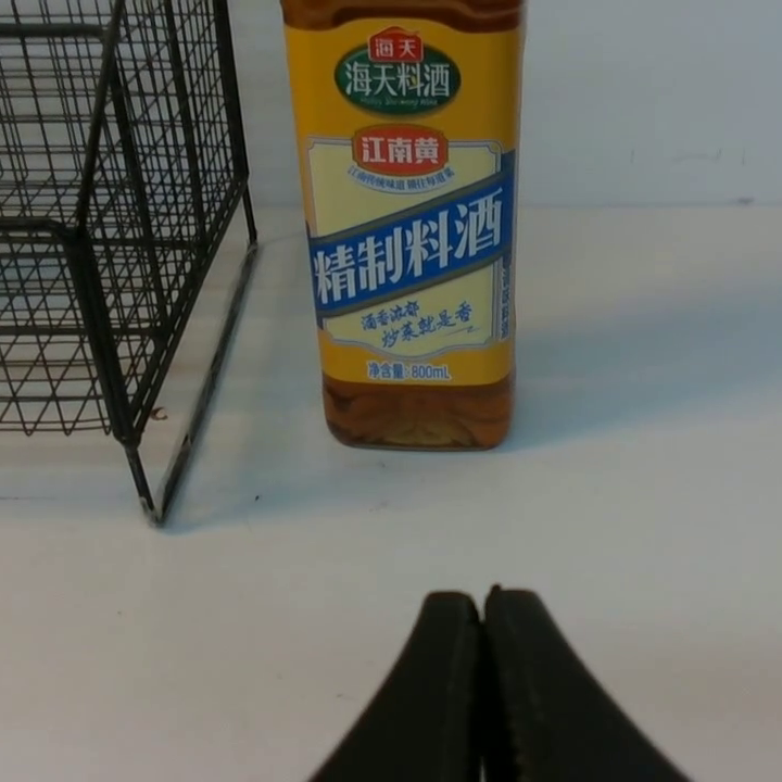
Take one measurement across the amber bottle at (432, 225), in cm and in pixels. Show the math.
Real span: about 7.1 cm
Opposite edges: (306, 225), (514, 225)
Span in the image = 514 - 306 = 208 px
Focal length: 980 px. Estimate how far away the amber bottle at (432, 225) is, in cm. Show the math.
Depth = focal length * real span / span in the image = 980 * 7.1 / 208 = 33.5 cm
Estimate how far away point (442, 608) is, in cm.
10.9
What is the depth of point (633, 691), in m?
0.298
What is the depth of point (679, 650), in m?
0.311
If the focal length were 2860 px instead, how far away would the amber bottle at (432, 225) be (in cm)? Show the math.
Depth = focal length * real span / span in the image = 2860 * 7.1 / 208 = 97.6 cm
